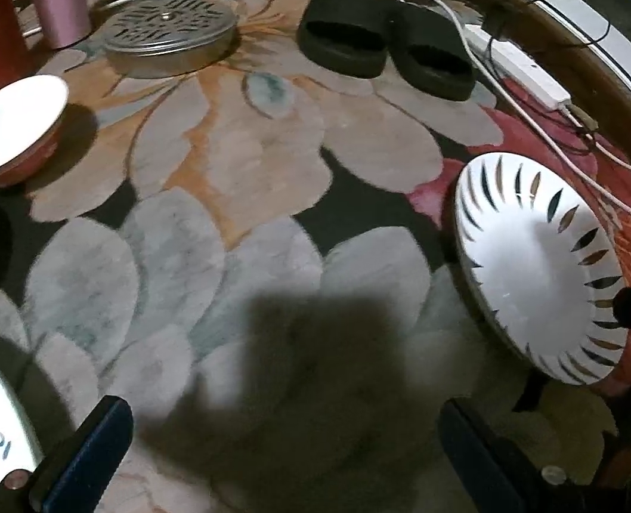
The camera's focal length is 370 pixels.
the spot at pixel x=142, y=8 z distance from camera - 11.9 in
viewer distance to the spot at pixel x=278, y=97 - 11.7 in
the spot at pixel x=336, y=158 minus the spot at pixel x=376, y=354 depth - 2.7 in
